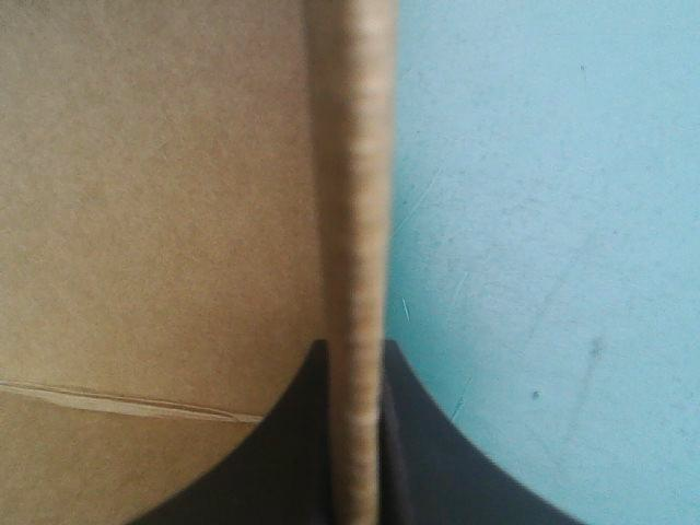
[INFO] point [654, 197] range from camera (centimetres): 27.4
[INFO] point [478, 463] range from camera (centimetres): 7.5
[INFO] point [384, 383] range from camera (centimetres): 9.7
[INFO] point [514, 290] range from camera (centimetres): 27.5
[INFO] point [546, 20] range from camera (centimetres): 29.2
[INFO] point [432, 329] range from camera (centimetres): 27.6
